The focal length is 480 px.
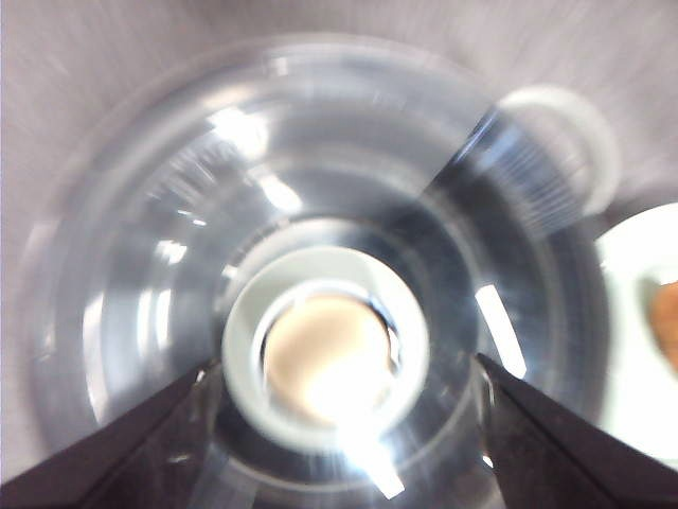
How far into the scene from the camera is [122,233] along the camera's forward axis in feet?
0.703

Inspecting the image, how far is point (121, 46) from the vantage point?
34.1 centimetres

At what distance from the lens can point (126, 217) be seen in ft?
0.696

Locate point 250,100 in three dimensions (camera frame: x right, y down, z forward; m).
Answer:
(-0.044, -0.066, 0.207)

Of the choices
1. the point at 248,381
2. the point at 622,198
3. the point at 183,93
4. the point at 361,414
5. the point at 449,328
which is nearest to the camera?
the point at 361,414

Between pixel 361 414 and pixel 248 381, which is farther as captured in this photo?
pixel 248 381

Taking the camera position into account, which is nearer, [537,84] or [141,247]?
[141,247]

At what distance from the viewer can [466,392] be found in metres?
0.285

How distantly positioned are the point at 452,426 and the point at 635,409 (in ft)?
0.530

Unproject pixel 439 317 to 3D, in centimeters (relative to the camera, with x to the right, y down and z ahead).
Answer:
(5.5, 4.0, 30.4)

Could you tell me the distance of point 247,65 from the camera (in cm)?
19.8

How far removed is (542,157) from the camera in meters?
0.208

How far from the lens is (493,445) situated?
0.111 meters

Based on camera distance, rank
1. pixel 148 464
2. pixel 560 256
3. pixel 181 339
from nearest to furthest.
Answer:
pixel 148 464 < pixel 560 256 < pixel 181 339

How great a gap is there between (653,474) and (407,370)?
9.9cm

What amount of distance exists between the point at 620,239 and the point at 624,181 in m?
0.050

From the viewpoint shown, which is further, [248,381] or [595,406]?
[595,406]

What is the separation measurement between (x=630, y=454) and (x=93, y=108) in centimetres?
36.9

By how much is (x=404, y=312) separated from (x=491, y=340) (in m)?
0.120

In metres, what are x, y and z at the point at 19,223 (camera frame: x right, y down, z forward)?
(-0.229, -0.021, 0.332)

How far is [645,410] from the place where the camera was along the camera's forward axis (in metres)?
0.349

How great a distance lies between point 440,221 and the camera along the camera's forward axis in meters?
0.284

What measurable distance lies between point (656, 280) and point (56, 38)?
0.465 m
